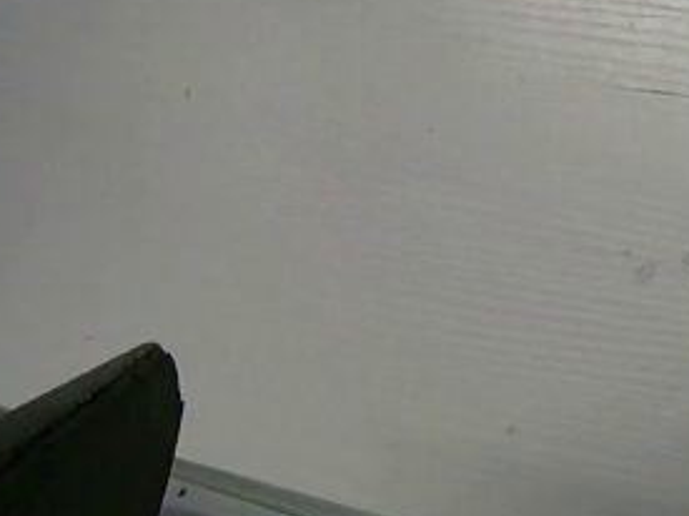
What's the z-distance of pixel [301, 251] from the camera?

roughly 349 mm

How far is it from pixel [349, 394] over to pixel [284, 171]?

roughly 81 mm

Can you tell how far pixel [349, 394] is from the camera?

roughly 344 mm

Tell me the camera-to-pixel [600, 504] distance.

roughly 306 mm

